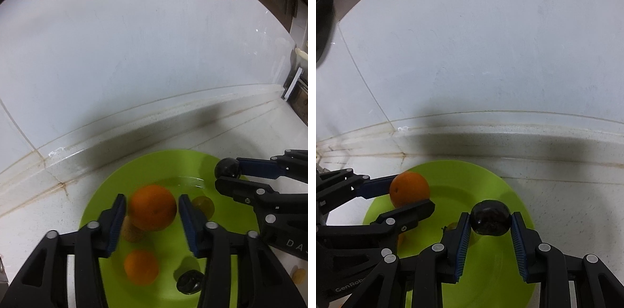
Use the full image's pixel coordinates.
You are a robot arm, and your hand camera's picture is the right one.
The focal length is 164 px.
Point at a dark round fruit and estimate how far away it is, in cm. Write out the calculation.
Location: (490, 217)
Edges: (470, 218), (511, 218)
Apparent size = 511 - 470 = 41 px
True size ≈ 3.0 cm
Distance = focal length · true size / apparent size = 164 · 3.0 / 41 = 12.0 cm
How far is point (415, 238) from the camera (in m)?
0.161
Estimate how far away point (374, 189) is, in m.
0.127
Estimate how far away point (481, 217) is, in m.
0.111
